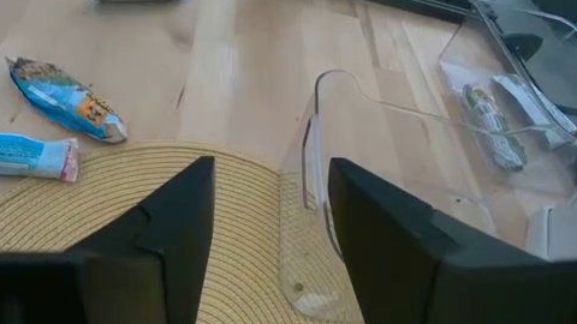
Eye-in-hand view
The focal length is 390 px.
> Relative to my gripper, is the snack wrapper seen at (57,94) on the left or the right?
left
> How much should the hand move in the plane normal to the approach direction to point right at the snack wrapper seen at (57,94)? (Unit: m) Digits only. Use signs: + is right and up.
-0.166, -0.045
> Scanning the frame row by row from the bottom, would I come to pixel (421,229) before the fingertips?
yes
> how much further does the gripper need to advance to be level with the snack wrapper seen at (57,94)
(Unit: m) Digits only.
0.225
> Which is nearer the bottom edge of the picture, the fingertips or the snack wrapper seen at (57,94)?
the fingertips
